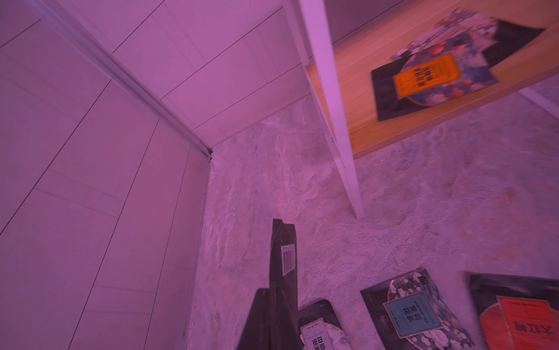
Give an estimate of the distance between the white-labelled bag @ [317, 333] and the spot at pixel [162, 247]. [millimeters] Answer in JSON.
{"answer_mm": 377}
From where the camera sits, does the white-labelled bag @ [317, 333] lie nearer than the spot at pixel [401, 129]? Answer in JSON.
{"answer": false}
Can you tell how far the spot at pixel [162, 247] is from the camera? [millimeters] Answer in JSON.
{"answer_mm": 463}
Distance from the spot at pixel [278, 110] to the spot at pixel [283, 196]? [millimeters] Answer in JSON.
{"answer_mm": 283}
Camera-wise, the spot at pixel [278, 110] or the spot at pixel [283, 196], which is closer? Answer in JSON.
{"answer": "spot at pixel [283, 196]"}
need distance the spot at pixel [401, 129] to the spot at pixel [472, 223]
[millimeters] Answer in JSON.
{"answer_mm": 186}
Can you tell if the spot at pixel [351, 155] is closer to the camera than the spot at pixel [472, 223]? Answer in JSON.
{"answer": true}
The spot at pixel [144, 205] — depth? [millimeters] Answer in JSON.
{"answer_mm": 451}
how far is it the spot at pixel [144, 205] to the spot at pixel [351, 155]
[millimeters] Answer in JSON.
{"answer_mm": 460}
